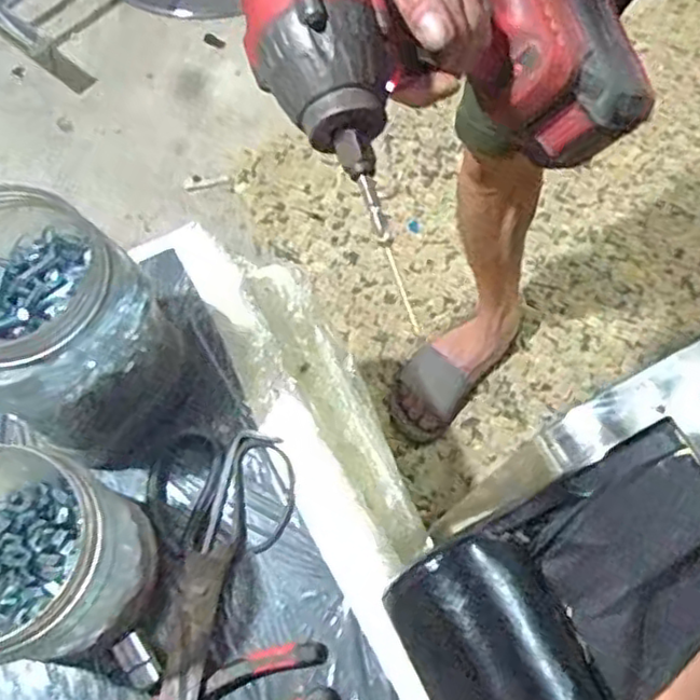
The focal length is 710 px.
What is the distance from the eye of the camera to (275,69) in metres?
0.321

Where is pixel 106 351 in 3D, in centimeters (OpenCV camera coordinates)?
(-15.3, 0.1, 46.9)

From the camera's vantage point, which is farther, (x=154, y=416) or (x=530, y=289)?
(x=530, y=289)

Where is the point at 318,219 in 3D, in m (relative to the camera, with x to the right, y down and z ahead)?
(-0.048, -0.215, 1.187)

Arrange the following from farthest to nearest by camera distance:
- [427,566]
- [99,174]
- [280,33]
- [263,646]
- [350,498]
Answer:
[99,174]
[350,498]
[263,646]
[427,566]
[280,33]

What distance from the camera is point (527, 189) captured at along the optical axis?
0.795m

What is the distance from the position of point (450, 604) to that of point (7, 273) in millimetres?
369

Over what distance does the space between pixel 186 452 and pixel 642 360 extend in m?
0.791

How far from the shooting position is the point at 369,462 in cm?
66.2

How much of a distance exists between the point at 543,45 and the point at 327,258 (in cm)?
76.9

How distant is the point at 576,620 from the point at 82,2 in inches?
55.66

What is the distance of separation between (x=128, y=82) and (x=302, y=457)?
41.29 inches

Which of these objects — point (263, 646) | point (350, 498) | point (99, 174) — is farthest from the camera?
point (99, 174)

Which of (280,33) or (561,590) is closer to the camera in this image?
(280,33)

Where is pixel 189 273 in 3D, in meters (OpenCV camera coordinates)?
(-0.134, -0.065, 0.622)

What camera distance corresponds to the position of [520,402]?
3.481 feet

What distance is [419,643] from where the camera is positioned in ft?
1.501

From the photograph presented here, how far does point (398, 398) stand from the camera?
3.471ft

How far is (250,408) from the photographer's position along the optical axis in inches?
22.65

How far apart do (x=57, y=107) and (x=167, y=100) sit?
18.5cm

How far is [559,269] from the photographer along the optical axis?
1150 millimetres

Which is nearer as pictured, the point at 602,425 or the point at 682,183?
the point at 602,425

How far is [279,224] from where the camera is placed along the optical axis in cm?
118.2
